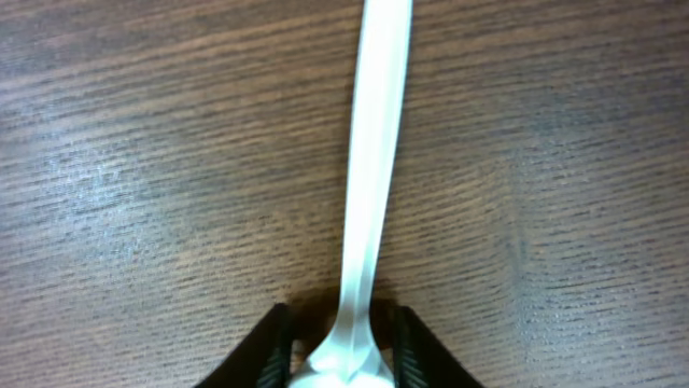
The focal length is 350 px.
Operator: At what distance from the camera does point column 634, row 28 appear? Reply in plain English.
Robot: I'd say 9 cm.
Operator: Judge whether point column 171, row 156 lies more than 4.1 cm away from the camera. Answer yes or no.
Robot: Yes
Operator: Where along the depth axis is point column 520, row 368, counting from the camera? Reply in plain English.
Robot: 10 cm.
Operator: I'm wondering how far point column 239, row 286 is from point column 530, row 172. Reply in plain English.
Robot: I'd say 8 cm.
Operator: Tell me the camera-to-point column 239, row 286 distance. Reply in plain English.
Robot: Close to 10 cm.
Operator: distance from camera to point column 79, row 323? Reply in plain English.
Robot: I'd say 10 cm.
